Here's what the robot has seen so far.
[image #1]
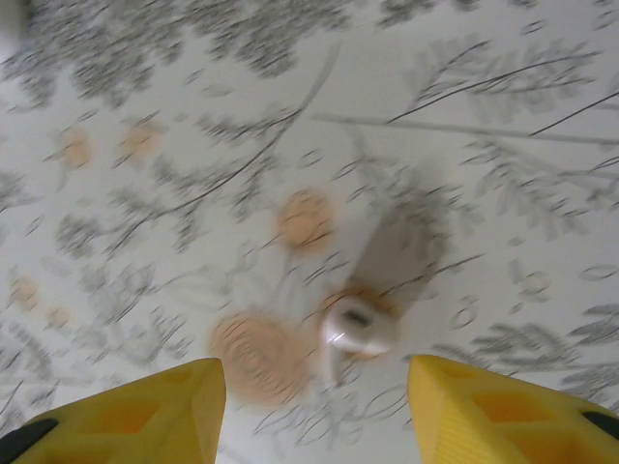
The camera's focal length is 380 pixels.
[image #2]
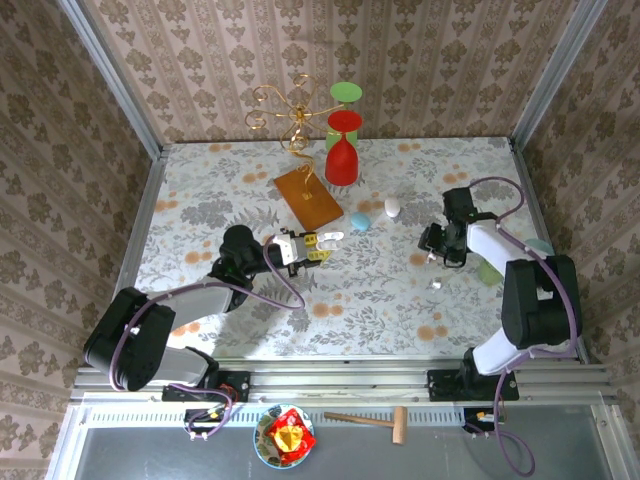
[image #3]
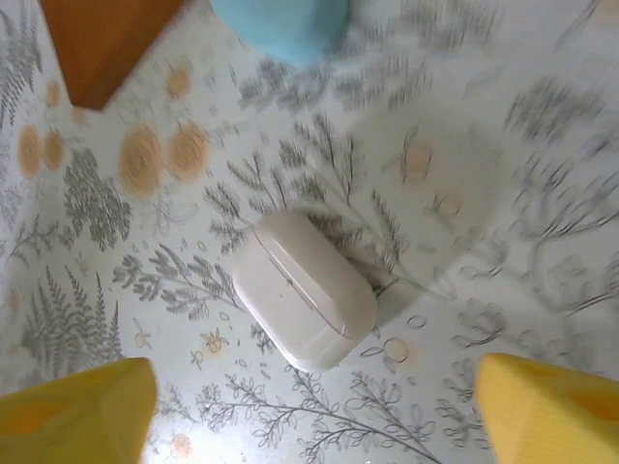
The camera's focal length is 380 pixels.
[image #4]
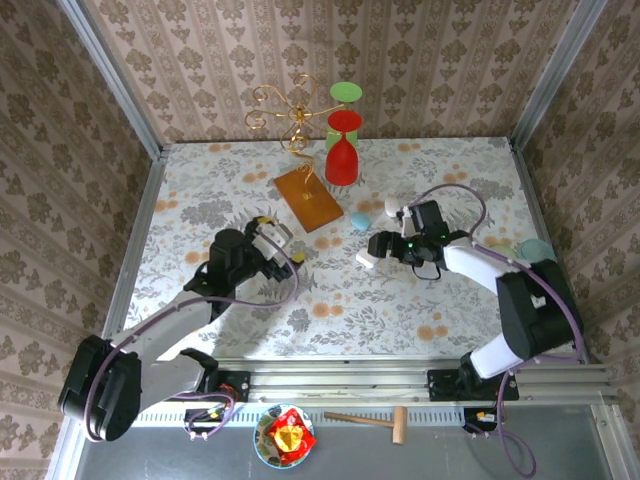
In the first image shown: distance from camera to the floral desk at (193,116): 5 inches
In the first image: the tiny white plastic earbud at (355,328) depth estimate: 5 inches
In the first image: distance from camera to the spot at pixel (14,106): 6 inches
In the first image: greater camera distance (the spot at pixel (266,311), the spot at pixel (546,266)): The spot at pixel (266,311)
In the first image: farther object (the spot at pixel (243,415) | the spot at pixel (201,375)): The spot at pixel (243,415)
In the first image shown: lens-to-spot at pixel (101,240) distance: 6 inches
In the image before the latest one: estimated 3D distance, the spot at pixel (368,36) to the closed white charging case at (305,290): 4 inches
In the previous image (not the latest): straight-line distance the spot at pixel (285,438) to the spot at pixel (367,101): 6 inches
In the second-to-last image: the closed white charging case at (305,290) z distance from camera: 5 inches
